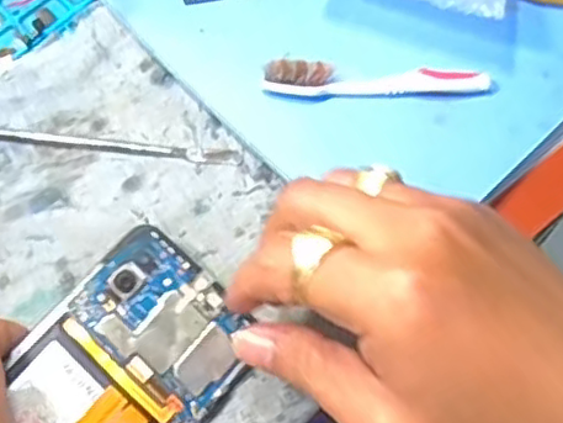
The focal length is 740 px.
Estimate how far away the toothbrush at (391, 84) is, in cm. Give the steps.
Edges: (262, 85), (491, 80)
Actual size across the line of sight ≈ 10.8 cm
Size in pixels = √((491 − 262)² + (85 − 80)²) = 229 px
Depth = focal length × actual size / size in pixels = 740 × 10.8 / 229 = 34.9 cm
